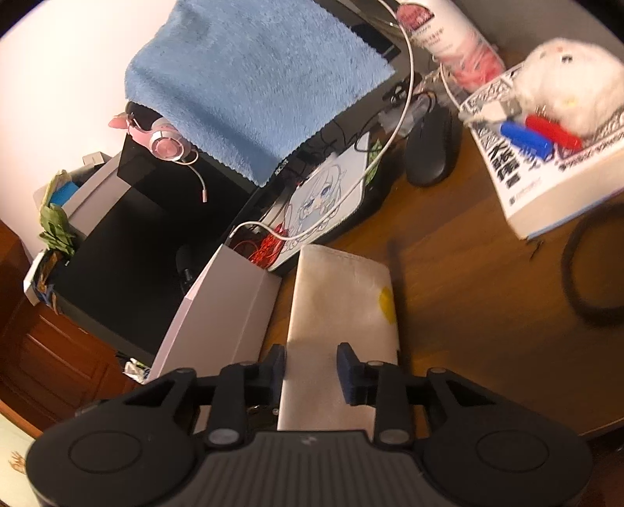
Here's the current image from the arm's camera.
- i need the depth for pixel (316, 90)
Round it. Write numbers in words.
- fifteen inches
- Let me know the depth of pixel (123, 152). Round it. Write numbers in words.
- twenty-one inches
- How much is the distance from pixel (316, 90) to pixel (348, 187)? Round it. Write numbers in words.
- eight inches
- Does pixel (222, 292) or pixel (223, 224) sit farther from the camera?
- pixel (223, 224)
- What's the spatial distance between pixel (222, 292) and pixel (212, 214)? Round it. Write numbers in words.
- twelve inches
- Depth of pixel (348, 187) from the viewer? Round it. Write numbers in words.
- fourteen inches
